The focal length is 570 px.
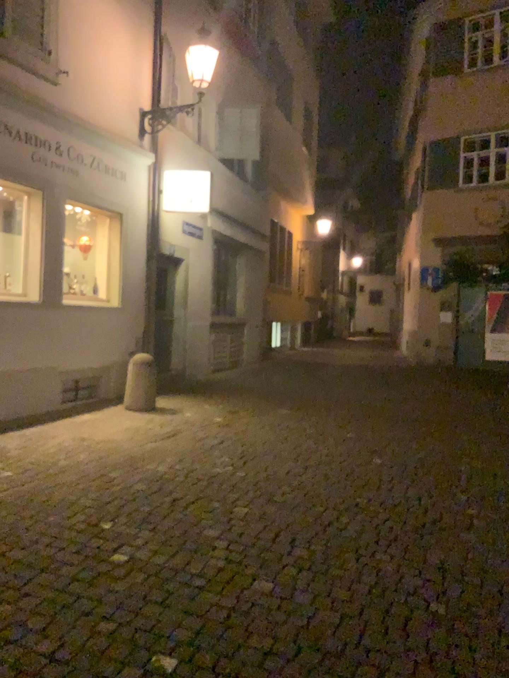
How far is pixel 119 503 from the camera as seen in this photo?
3900 mm

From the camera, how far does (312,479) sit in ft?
15.5

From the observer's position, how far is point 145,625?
2.55 metres

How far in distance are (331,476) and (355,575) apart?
5.54 feet

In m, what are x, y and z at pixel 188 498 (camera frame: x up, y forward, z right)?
(-1.20, 4.10, -0.47)

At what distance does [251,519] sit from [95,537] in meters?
1.03

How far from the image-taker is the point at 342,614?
2.75m

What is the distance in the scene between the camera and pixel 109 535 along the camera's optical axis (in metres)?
3.41

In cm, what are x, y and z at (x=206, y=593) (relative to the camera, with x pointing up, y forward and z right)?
(-131, 285, -23)

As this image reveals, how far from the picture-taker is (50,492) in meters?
4.00

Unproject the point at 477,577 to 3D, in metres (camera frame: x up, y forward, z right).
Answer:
(-1.41, 3.27, 1.28)

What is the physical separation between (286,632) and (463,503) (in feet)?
7.73

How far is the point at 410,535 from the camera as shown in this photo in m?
3.74

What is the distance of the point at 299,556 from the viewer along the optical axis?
3318 millimetres

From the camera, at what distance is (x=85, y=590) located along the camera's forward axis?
9.19 feet
